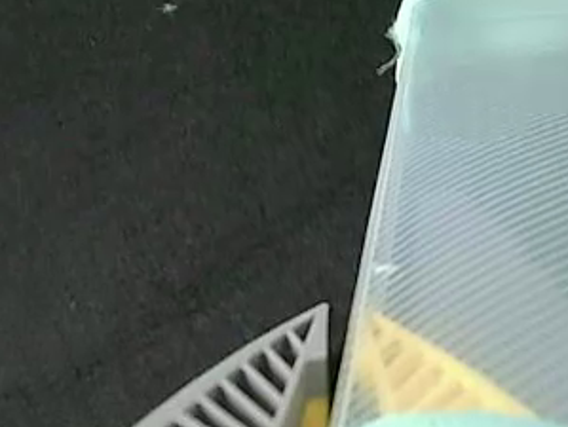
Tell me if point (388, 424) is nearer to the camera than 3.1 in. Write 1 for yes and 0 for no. 0
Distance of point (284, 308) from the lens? 11.2 in
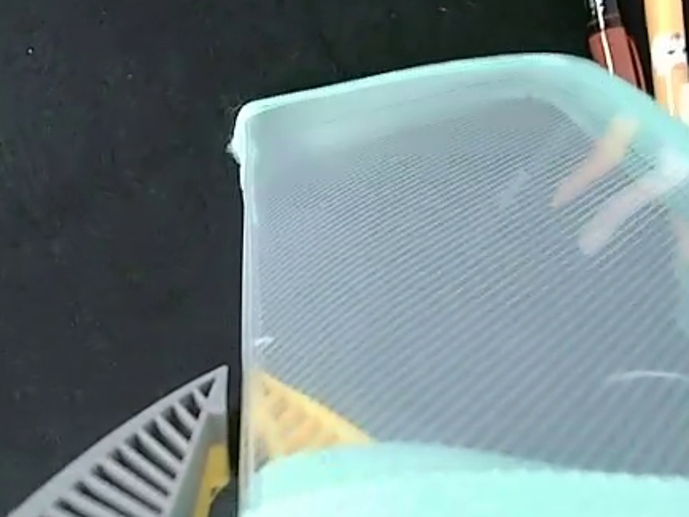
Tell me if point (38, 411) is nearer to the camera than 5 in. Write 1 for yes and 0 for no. 0
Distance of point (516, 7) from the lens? 10.3 in
